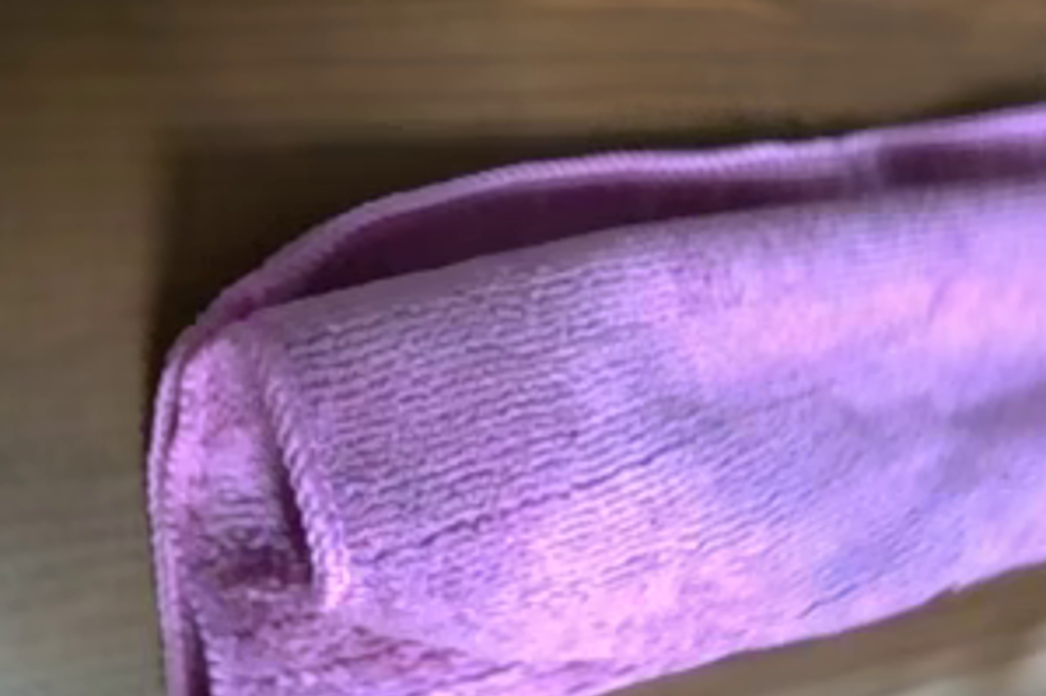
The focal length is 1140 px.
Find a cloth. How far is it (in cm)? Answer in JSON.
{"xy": [631, 410], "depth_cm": 18.2}
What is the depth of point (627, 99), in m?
0.218
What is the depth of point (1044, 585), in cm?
29.5
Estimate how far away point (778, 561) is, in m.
0.204
